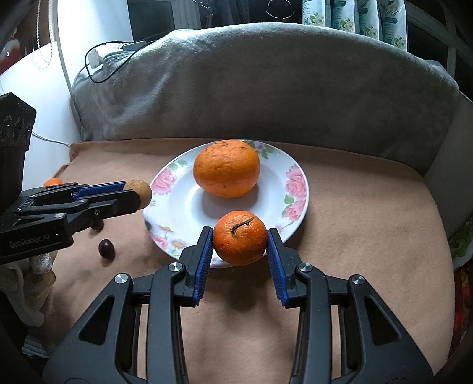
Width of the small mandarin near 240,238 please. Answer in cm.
3.3 centimetres.

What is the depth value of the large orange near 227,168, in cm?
17.1 centimetres.

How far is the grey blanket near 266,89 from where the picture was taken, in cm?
20.5 centimetres.

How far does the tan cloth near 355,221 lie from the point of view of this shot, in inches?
6.6 inches.

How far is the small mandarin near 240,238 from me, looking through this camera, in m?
0.103 metres.

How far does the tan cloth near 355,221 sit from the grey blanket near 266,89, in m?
0.190 metres.

